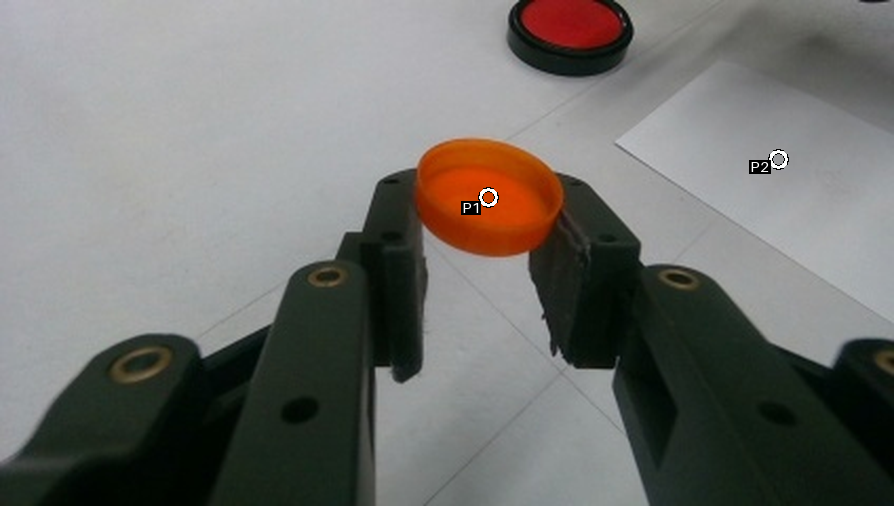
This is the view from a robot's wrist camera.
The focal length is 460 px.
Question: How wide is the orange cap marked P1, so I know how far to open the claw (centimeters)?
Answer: 3.3 cm

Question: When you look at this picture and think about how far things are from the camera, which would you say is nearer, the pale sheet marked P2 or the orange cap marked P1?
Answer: the orange cap

